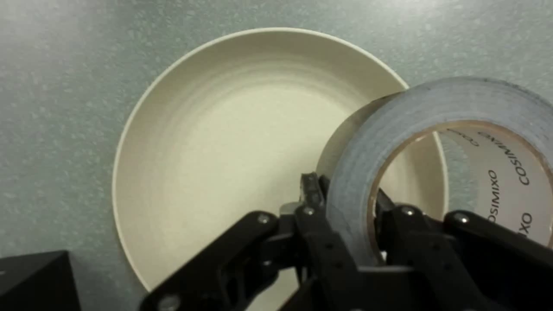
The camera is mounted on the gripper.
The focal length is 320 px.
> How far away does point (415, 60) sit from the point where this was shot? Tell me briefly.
10.3 in.
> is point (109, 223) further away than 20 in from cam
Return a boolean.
false
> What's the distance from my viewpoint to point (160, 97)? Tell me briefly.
About 9.5 in from the camera.
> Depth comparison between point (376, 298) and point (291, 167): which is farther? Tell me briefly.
Point (291, 167), I'd say.
